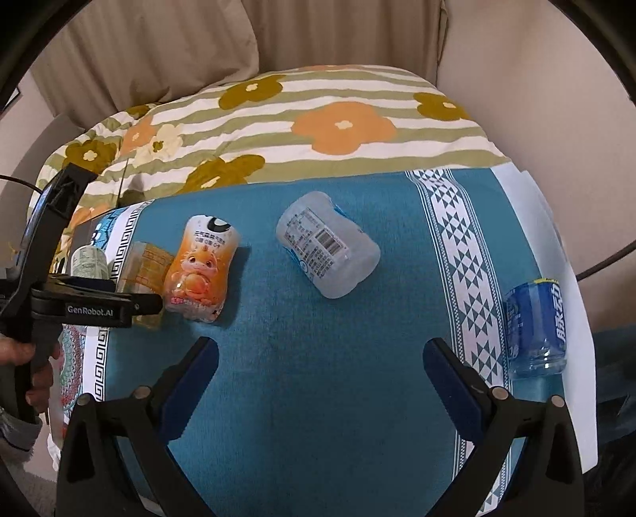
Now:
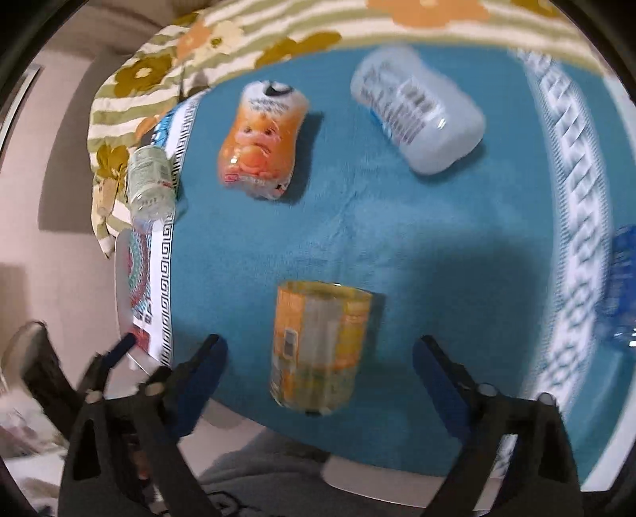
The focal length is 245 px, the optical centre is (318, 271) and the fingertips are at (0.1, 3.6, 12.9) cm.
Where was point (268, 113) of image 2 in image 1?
[209, 245]
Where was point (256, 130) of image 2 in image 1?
[199, 260]
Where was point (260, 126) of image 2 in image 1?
[202, 257]
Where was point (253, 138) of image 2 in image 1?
[196, 267]
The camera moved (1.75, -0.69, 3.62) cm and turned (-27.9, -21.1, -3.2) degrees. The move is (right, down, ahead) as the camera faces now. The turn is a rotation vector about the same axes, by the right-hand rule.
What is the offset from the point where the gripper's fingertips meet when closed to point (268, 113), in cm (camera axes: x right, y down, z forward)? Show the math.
In image 1: (209, 245)
Lens distortion: large, but it mostly cancels out here
Without the rotation = (209, 245) rotated by (27.9, 21.1, 3.2) degrees = (302, 110)
Parallax in x = 302 - 268 = 34 px
Pixels from centre = 302 - 318 = -16 px
Depth = (focal length * move right - pixels from centre * move ahead) / parallax = (245 * 1.75 - (-16) * 3.62) / 34 = (428.75 - (-57.92)) / 34 = 486.67 / 34 = 14.3 cm
Right of the camera: about -3.5 cm
Down from the camera: about -11.1 cm
From the fingertips = (right, down, depth) - fingertips = (-3.5, -11.1, 14.3) - (0.1, 3.6, 12.9) = (-3.6, -14.7, 1.4) cm
Would closing now pinch that exact spot? no
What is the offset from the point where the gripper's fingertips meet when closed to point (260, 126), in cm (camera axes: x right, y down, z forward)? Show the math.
In image 1: (202, 257)
Lens distortion: large, but it mostly cancels out here
Without the rotation = (202, 257) rotated by (27.9, 21.1, 3.2) degrees = (296, 126)
Parallax in x = 296 - 260 = 36 px
Pixels from centre = 296 - 318 = -22 px
Depth = (focal length * move right - pixels from centre * move ahead) / parallax = (245 * 1.75 - (-22) * 3.62) / 36 = (428.75 - (-79.64)) / 36 = 508.39 / 36 = 14.1 cm
Right of the camera: about -4.0 cm
Down from the camera: about -9.8 cm
From the fingertips = (right, down, depth) - fingertips = (-4.0, -9.8, 14.1) - (0.1, 3.6, 12.9) = (-4.1, -13.4, 1.2) cm
Would closing now pinch that exact spot? no
